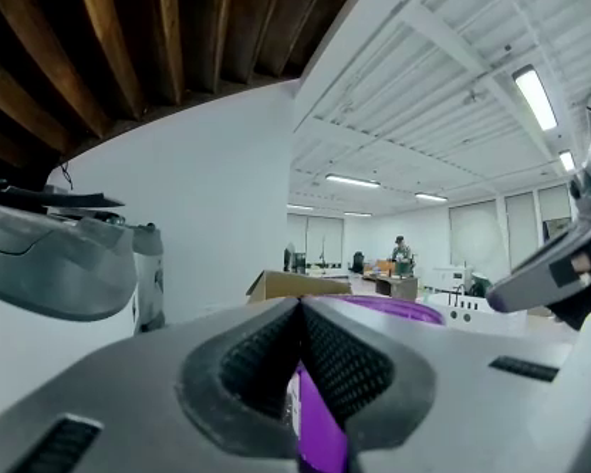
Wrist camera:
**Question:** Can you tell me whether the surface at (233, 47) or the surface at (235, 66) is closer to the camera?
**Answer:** surface at (233, 47)

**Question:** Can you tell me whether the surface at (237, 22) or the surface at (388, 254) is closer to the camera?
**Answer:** surface at (237, 22)

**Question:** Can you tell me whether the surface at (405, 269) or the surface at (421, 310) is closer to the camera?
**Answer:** surface at (421, 310)

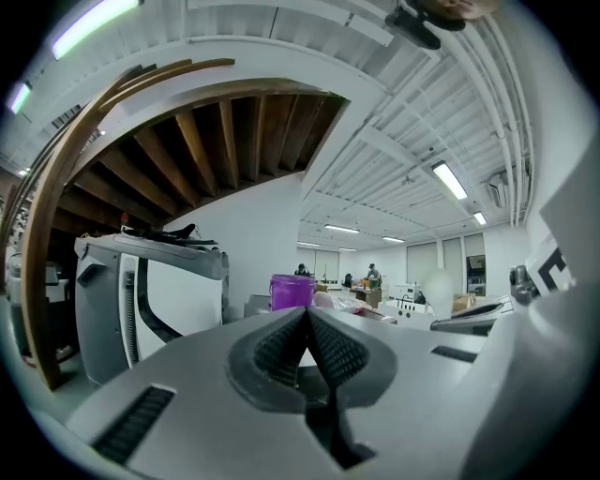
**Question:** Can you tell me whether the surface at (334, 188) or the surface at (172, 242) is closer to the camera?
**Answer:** surface at (172, 242)

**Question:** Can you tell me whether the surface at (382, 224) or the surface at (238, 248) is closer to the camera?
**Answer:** surface at (238, 248)

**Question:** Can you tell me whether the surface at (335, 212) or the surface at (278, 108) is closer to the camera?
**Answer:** surface at (278, 108)

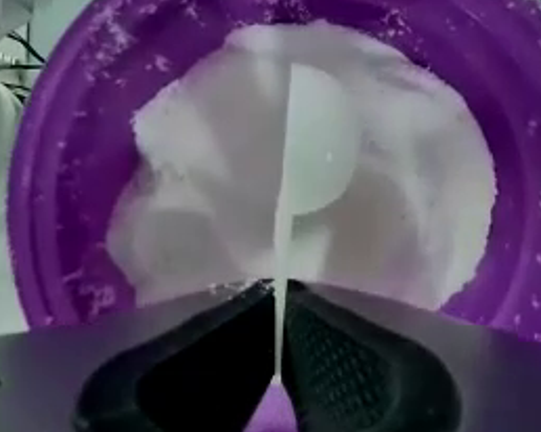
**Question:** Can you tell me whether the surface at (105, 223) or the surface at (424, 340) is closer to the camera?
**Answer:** surface at (424, 340)

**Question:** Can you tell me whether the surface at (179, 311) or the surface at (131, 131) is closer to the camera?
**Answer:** surface at (179, 311)

